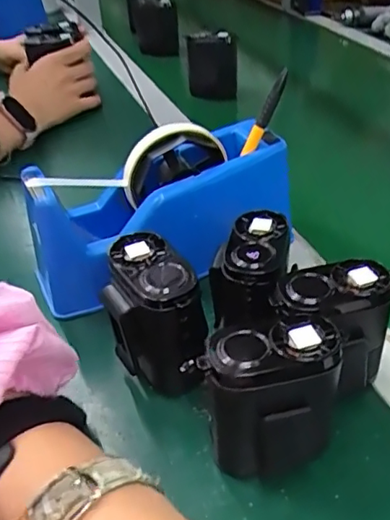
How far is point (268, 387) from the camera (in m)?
0.26
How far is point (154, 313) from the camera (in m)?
0.31
